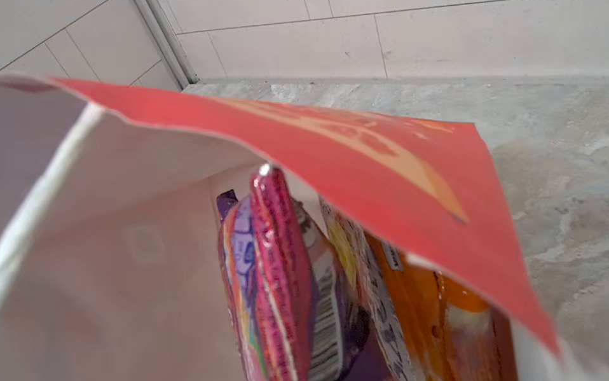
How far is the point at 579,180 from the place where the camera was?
345 mm

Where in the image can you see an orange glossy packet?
(430, 322)

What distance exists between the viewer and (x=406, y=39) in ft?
1.706

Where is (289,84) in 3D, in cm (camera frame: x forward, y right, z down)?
(61.5, -2.4, -14.3)

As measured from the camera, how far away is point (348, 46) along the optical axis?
0.570m

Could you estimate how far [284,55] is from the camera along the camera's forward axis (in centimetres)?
64.1

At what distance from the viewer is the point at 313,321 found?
0.302ft

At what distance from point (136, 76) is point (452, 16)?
529mm

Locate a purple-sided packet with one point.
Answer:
(361, 380)

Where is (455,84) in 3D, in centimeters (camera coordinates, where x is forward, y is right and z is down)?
(50.3, 17.7, -11.7)

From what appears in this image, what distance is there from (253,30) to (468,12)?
31.6 centimetres

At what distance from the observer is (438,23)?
487mm

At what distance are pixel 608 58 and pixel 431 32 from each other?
0.176m

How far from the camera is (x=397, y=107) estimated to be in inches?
19.20

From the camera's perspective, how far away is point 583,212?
1.068 feet

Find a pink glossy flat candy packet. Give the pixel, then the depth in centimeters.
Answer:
(281, 291), 8.8 centimeters

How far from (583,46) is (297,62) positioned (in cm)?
36.0
